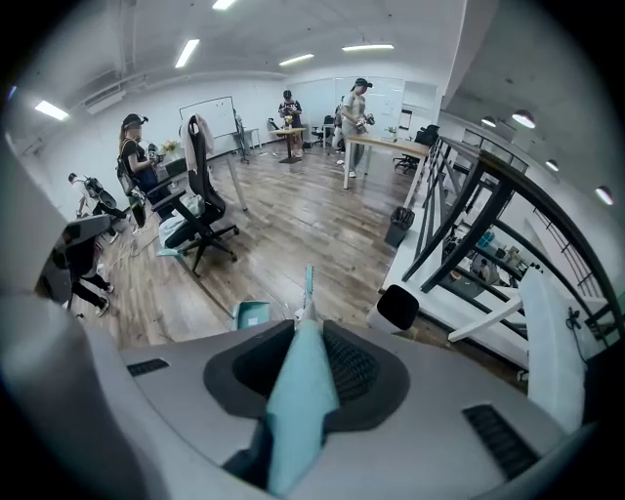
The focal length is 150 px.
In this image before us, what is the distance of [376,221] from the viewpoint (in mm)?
1586

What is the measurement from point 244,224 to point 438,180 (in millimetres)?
2135

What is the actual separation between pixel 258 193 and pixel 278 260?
139.2cm

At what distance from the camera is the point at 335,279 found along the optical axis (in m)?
1.118

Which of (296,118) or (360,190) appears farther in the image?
(296,118)

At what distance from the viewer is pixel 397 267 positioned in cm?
107.2

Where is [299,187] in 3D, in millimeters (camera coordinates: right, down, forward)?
(-161, -952, 2188)

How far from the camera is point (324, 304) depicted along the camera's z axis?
0.992 meters

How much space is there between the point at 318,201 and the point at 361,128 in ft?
4.737

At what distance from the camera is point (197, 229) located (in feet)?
3.036

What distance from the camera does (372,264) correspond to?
1.203 metres

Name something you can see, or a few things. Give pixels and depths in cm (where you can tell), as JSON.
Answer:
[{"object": "dustpan", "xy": [253, 315], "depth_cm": 93.1}, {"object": "thin broom handle", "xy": [301, 396]}]

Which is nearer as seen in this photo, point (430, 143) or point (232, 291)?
point (232, 291)

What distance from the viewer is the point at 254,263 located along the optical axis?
124.7cm

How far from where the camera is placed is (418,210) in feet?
5.218

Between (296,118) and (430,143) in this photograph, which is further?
(296,118)

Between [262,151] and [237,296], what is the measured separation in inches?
194.53

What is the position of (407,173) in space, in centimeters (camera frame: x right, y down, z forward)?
(222.2, -172.9, 278.0)
